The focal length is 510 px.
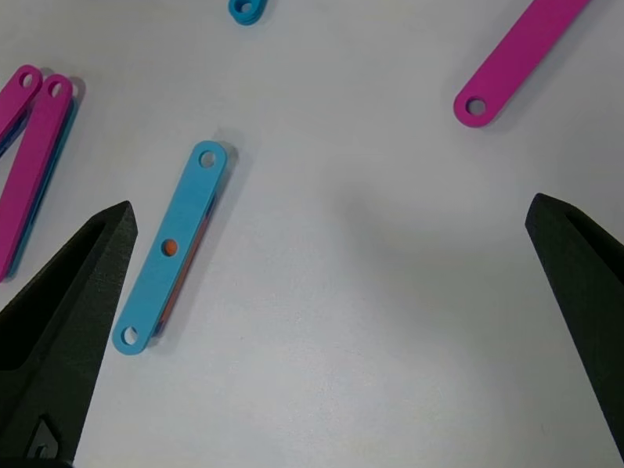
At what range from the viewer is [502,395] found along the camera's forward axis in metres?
0.23

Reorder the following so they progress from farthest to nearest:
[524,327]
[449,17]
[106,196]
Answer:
[106,196] → [449,17] → [524,327]

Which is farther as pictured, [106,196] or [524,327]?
[106,196]

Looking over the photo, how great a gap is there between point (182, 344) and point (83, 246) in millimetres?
174

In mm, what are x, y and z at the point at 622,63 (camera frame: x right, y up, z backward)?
(142, 79, -239)

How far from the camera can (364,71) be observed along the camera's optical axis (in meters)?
0.26

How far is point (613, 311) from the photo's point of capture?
9.1 cm

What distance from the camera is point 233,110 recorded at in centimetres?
27.6

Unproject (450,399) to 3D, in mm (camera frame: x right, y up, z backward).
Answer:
(63, -76, -235)

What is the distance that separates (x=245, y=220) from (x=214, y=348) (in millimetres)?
68

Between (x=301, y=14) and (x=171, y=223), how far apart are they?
132mm

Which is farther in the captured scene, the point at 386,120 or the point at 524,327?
the point at 386,120

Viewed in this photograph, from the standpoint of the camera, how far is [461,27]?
256 millimetres

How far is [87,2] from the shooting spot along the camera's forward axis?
30.5 cm

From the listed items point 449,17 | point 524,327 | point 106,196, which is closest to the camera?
point 524,327

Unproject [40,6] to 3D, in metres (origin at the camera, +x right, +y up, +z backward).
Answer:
(-0.171, 0.143, -0.313)

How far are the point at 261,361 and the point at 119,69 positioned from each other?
0.19 metres

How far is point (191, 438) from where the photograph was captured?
0.848 ft

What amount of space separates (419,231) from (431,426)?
0.09m

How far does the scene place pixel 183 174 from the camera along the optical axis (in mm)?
264

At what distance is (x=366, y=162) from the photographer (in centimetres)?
25.7

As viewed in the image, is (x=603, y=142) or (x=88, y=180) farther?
(x=88, y=180)

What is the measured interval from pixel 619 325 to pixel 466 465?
166 mm
